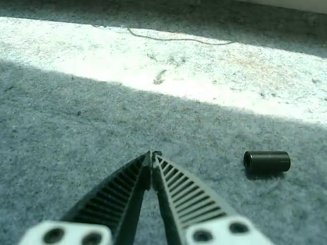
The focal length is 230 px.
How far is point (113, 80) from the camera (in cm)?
26.9
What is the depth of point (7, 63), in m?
0.28
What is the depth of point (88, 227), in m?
0.07
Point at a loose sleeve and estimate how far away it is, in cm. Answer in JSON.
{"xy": [267, 161], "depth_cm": 19.6}
